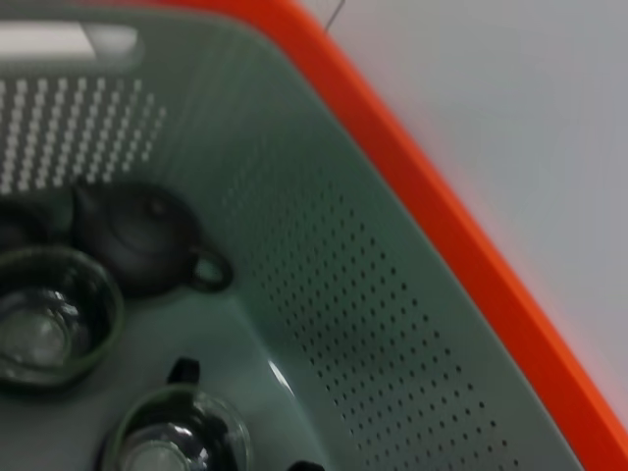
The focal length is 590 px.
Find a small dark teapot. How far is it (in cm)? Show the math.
Location: (135, 228)
Endpoints: (73, 239), (202, 239)
Span in pixels = 202 - 73 = 129 px
Real span ≈ 8.1 cm
Depth = focal length × real span / span in pixels = 590 × 8.1 / 129 = 37.0 cm
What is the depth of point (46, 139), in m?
0.337
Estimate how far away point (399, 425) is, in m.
0.346
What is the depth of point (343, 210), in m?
0.333
